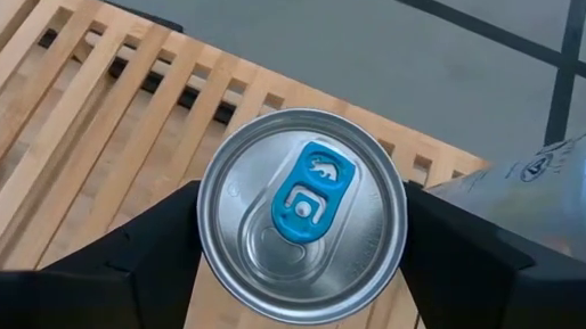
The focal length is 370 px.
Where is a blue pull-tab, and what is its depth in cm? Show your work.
Location: (311, 190)
Endpoints: (287, 240), (332, 150)
Span in the image = sqrt((332 - 287)^2 + (240 - 150)^2) = 101 px
True span: about 2.5 cm
Distance from the camera = focal length * true span / span in the image = 370 * 2.5 / 101 = 9.2 cm
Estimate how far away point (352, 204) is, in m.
0.093
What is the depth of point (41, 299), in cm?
3.8
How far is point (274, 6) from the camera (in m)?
1.522
